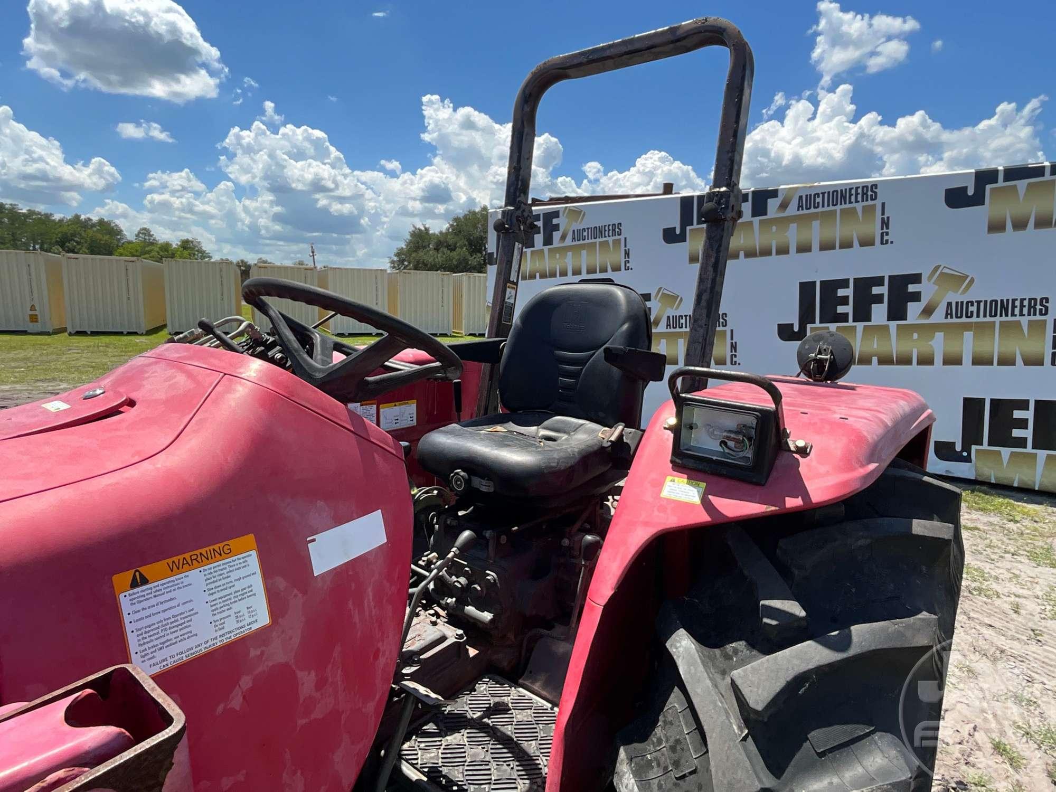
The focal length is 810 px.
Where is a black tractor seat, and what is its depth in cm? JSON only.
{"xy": [554, 401], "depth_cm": 231.6}
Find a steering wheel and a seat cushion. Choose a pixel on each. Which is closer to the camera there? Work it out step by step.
Steering wheel: pixel (354, 360), depth ~ 140.2 cm
Seat cushion: pixel (518, 452), depth ~ 184.8 cm
Comparison: 140.2 < 184.8
Closer: steering wheel
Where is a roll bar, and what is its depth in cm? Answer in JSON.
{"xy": [708, 210], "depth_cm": 179.4}
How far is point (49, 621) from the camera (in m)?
0.940
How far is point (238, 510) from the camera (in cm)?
110.4
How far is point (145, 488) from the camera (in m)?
1.047
